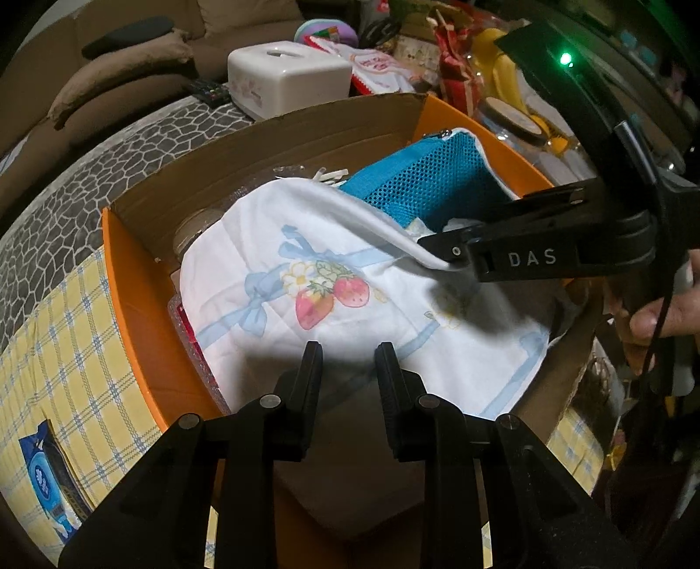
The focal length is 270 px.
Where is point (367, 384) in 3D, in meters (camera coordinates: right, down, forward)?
(0.009, 0.047, 0.119)

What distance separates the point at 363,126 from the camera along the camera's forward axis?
217 mm

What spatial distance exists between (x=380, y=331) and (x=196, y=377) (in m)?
0.099

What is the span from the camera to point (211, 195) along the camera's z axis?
0.547 feet

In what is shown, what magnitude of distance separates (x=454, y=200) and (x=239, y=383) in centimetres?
19.4

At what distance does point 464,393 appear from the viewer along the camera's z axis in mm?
124

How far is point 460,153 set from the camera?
0.640 feet

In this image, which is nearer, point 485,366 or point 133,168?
point 485,366

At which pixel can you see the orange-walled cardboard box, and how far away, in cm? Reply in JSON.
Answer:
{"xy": [131, 280], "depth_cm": 10.5}

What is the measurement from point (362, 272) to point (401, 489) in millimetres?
115

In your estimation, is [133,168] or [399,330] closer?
[399,330]

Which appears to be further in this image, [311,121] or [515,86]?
[515,86]

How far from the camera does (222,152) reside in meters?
0.150

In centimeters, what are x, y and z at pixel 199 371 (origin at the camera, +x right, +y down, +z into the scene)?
(-7.9, 4.7, 12.3)

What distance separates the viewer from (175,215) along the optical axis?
0.154 m

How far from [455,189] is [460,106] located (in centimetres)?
20.1

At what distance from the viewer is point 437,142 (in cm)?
19.4

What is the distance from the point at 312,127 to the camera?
0.607 ft
